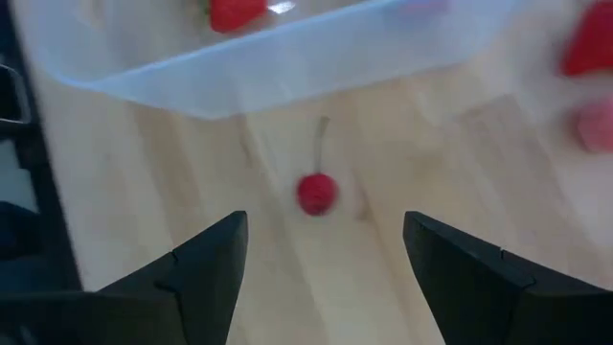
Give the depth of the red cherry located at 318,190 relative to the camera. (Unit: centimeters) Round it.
Looks like 17 centimeters.
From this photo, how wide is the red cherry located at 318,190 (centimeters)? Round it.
Just about 2 centimeters.
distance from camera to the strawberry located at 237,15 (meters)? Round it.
Estimated at 0.17 meters.
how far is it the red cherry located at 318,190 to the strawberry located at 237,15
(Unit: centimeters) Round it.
Around 10 centimeters, point to point.
